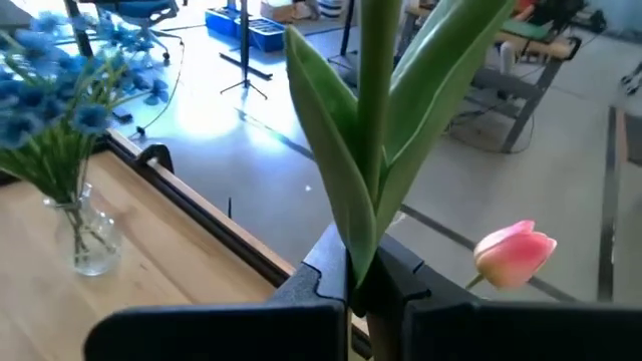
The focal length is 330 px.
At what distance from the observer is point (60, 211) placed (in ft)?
1.32

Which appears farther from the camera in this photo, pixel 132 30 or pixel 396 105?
pixel 132 30

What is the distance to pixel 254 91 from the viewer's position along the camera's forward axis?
2984 mm

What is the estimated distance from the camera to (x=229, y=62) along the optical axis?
342.0cm

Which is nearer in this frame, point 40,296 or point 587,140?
point 40,296

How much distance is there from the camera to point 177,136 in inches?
88.85

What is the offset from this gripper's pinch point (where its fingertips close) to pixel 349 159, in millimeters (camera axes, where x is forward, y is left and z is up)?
(-34, 5, 24)

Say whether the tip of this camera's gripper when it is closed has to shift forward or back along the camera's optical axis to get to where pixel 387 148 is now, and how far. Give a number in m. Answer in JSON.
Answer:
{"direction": "back", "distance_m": 0.025}

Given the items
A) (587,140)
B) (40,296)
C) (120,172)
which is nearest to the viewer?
(40,296)

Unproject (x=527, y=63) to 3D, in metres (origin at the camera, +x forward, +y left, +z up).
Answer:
(2.949, -1.829, 1.079)

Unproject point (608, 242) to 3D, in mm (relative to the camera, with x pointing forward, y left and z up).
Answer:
(2084, -1819, -391)

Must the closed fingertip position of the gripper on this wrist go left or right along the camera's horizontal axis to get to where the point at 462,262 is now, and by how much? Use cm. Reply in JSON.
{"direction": "right", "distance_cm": 73.1}

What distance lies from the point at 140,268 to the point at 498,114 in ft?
11.57

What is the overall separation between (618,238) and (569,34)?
152.5 centimetres

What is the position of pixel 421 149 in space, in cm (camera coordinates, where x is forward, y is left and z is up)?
(8.5, -2.5, 0.8)

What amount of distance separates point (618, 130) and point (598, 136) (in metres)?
0.40

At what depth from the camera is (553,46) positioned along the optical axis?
7.339 ft

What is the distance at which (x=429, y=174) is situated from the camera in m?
2.36

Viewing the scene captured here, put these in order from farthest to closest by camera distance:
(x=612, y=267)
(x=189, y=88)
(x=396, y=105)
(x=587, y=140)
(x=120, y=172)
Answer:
(x=587, y=140)
(x=189, y=88)
(x=612, y=267)
(x=120, y=172)
(x=396, y=105)

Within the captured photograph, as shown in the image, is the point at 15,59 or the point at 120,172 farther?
the point at 120,172

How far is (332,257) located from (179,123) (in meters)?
2.60

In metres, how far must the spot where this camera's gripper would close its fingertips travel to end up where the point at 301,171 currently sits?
2.08

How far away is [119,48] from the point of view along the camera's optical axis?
1.189 feet

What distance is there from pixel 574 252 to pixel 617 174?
134.2 centimetres

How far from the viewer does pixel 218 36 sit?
3976mm

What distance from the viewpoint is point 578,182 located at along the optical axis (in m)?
2.58
